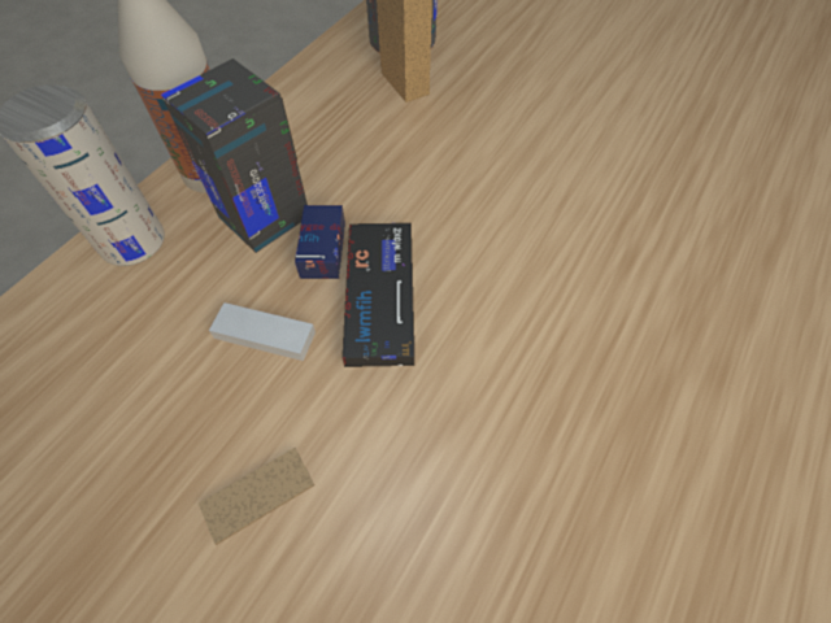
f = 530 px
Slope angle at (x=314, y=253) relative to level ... 0°
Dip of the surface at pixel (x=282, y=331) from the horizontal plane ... 0°
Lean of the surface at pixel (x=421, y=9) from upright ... 0°
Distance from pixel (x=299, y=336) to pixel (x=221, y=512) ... 12.5 cm
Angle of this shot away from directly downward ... 32°
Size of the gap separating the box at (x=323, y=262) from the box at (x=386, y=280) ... 0.6 cm
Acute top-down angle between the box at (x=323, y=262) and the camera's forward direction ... 1°
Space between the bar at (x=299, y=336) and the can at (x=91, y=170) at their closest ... 8.7 cm
